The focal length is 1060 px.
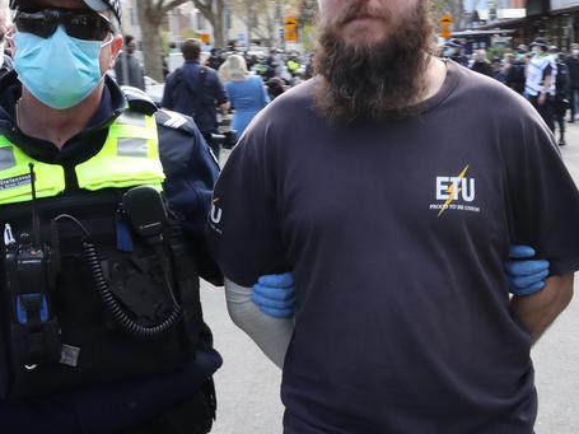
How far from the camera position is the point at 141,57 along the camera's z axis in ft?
102

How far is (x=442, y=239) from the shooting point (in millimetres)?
2097

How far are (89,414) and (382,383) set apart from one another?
0.69 meters

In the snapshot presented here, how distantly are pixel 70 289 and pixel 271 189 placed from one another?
0.49 metres

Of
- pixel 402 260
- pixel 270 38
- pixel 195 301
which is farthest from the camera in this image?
pixel 270 38

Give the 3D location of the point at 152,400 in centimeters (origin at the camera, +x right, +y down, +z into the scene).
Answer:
(-30, 41, 243)

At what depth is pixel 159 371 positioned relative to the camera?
2448 millimetres

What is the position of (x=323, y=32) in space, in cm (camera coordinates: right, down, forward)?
(7, -39, 223)

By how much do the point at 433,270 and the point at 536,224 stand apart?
30 centimetres

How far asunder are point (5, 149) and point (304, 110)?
670mm

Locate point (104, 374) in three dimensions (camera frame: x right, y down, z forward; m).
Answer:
(-0.40, 0.34, 2.38)

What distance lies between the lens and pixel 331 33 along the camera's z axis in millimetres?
2212

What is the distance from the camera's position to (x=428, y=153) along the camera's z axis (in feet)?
6.99

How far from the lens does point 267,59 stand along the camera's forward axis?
40236 millimetres

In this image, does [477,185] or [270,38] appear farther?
[270,38]

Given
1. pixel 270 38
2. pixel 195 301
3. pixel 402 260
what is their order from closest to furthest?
pixel 402 260, pixel 195 301, pixel 270 38

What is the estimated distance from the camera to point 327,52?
87.5 inches

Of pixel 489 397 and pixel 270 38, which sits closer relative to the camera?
pixel 489 397

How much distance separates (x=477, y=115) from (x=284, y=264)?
0.53 meters

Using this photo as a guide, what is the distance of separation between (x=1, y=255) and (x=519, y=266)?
3.65 feet

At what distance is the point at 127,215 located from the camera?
2.39 metres

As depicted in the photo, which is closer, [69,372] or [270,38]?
[69,372]

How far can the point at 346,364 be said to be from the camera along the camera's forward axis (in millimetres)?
2114
